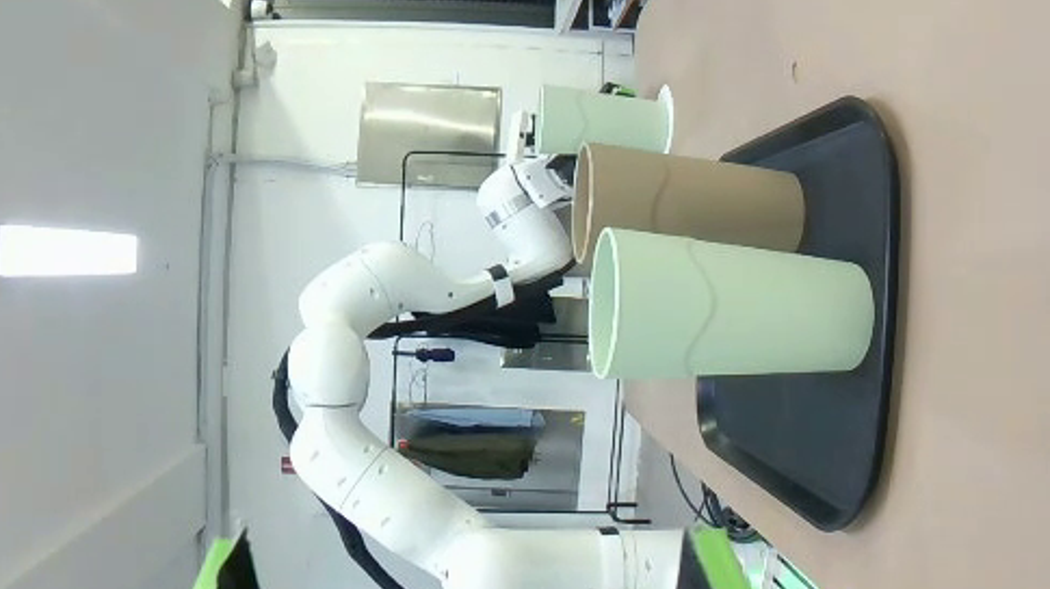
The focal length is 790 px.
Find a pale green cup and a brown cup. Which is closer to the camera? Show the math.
Pale green cup: at (680, 308), depth: about 40.1 cm
Brown cup: at (628, 189), depth: about 50.2 cm
Comparison: 40.1 < 50.2
Closer: pale green cup
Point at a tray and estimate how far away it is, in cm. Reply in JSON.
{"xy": [802, 434], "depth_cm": 49.9}
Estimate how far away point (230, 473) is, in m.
4.423
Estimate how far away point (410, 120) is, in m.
4.439
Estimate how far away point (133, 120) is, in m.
3.244
